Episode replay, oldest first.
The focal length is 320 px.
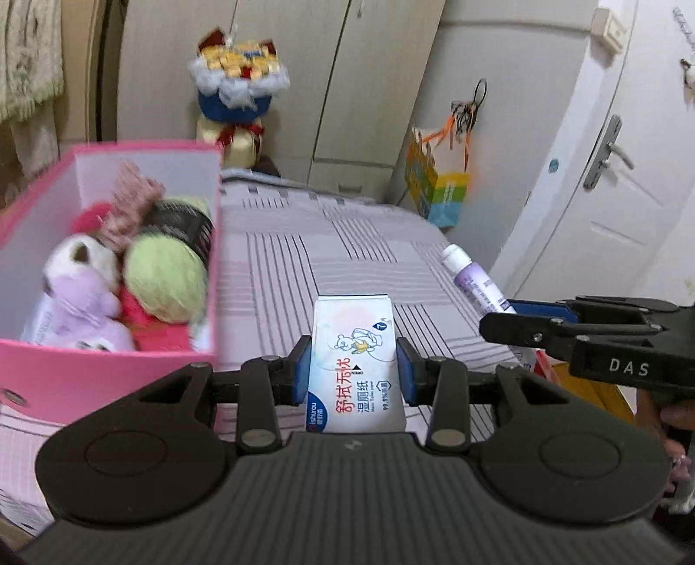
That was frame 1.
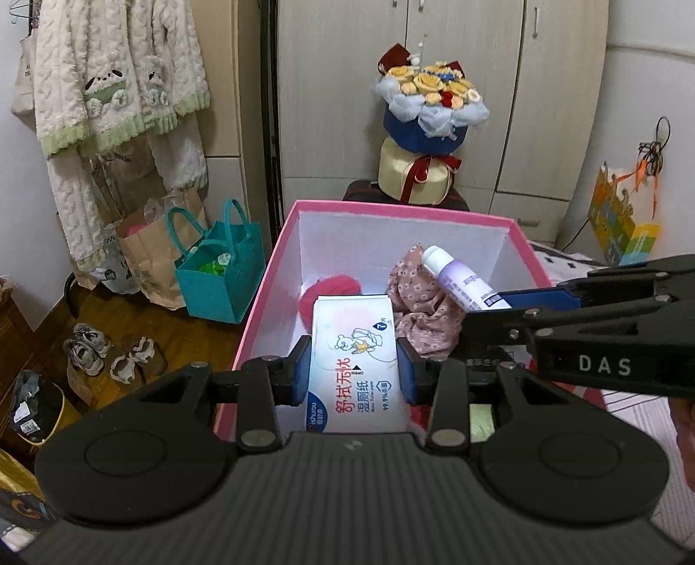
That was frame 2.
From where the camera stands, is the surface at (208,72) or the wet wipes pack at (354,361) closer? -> The wet wipes pack at (354,361).
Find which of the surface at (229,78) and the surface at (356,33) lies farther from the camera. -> The surface at (229,78).
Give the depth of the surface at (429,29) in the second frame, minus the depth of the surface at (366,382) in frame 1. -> 0.572 metres.
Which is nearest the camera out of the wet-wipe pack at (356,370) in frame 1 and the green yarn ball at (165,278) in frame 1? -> The wet-wipe pack.
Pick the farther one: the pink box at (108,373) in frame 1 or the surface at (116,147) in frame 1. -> The surface at (116,147) in frame 1.
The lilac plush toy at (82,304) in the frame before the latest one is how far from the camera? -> 0.182 metres.
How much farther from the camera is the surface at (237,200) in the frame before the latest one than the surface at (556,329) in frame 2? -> 0.384 metres.
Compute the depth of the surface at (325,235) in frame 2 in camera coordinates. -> 0.304 metres.
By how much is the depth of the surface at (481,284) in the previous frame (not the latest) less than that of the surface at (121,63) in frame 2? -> 0.329 metres.
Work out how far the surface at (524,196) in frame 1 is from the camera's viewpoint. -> 0.689 metres.
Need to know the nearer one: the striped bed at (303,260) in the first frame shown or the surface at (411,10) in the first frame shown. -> The striped bed at (303,260) in the first frame shown.
